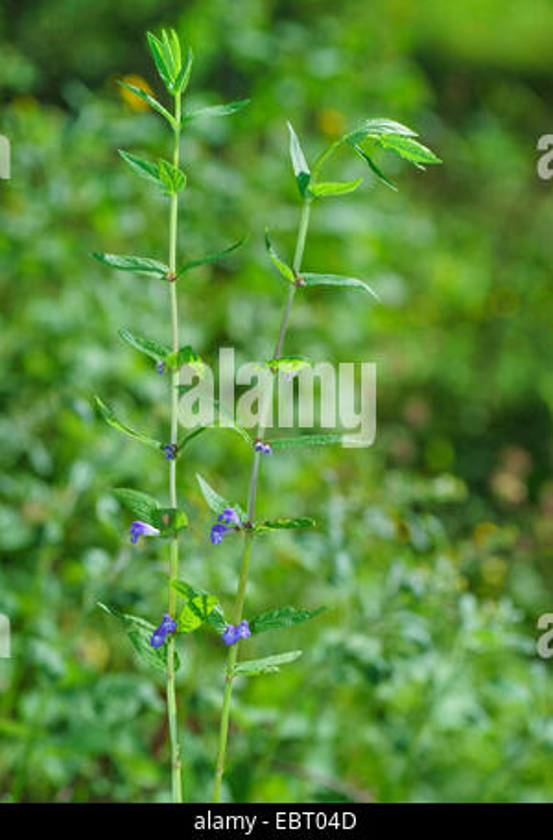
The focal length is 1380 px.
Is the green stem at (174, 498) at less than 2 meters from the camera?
Yes.

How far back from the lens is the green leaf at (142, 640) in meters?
0.685

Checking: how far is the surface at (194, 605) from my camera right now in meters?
0.667

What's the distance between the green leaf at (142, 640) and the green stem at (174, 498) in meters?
0.072

